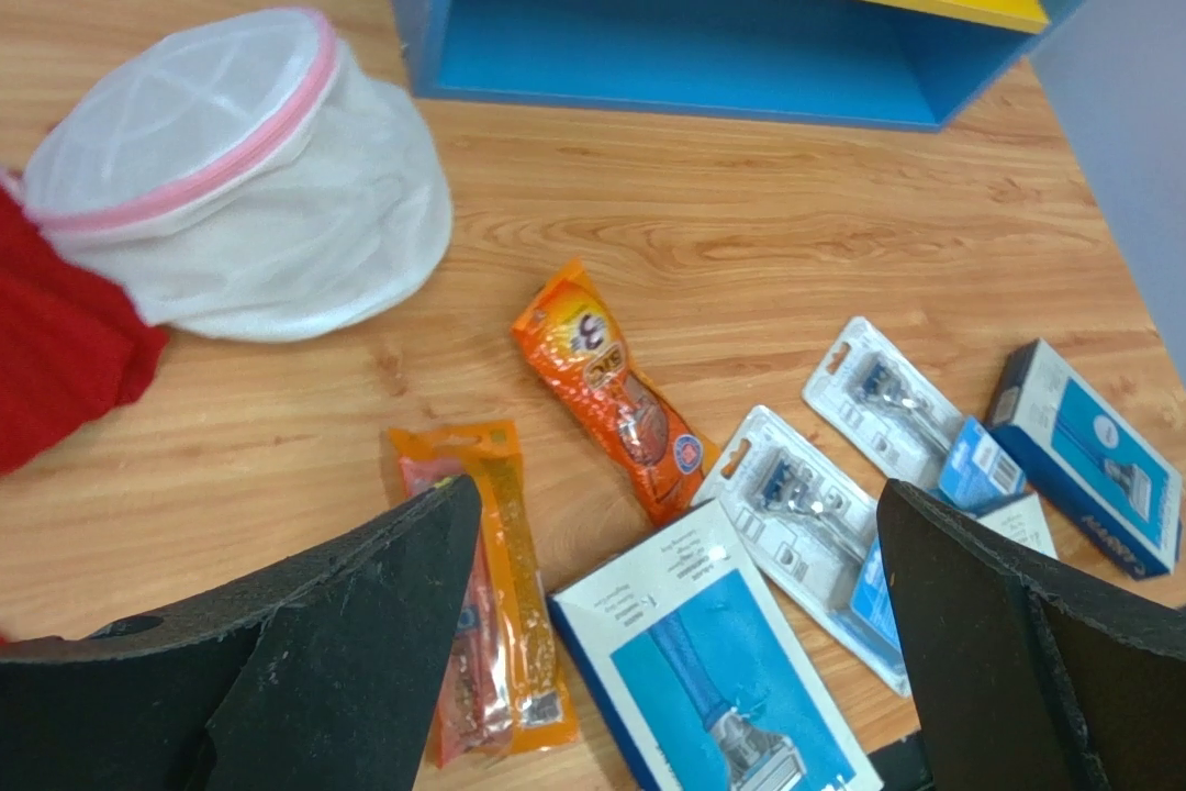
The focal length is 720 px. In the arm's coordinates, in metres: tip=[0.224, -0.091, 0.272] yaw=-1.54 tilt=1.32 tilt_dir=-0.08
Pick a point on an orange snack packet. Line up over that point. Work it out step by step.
Orange snack packet: at (567, 331)
Where the gripper would land: (472, 627)
Gap right in the picture ≈ 0.026 m
Gap up in the picture ≈ 0.160 m
Picture right, in the arm's axes = (cos(yaw), sin(yaw)) = (cos(-1.54), sin(-1.54)) = (0.031, -1.000)
Picture up, in the arm's axes = (-sin(yaw), cos(yaw)) = (1.000, 0.031)
Move = gap right × picture right + gap up × picture up = 0.026 × (0.031, -1.000) + 0.160 × (1.000, 0.031) = (0.161, -0.021) m
Goal = tip + move = (0.224, -0.091) + (0.161, -0.021) = (0.385, -0.112) m
Length of the move = √(0.161² + (-0.021)²) = 0.162 m
Lined up before moving (within 0.02 m)? 0.162 ≥ 0.02, so no
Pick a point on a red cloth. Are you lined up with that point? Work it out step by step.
Red cloth: at (64, 347)
Where the gripper would land: (472, 627)
Gap right in the picture ≈ -0.200 m
Gap up in the picture ≈ 0.106 m
Picture right, in the arm's axes = (cos(yaw), sin(yaw)) = (cos(-1.54), sin(-1.54)) = (0.031, -1.000)
Picture up, in the arm's axes = (-sin(yaw), cos(yaw)) = (1.000, 0.031)
Move = gap right × picture right + gap up × picture up = -0.200 × (0.031, -1.000) + 0.106 × (1.000, 0.031) = (0.100, 0.203) m
Goal = tip + move = (0.224, -0.091) + (0.100, 0.203) = (0.324, 0.112) m
Length of the move = √(0.100² + 0.203²) = 0.226 m
Lined up (within 0.02 m)? 0.226 ≥ 0.02, so no
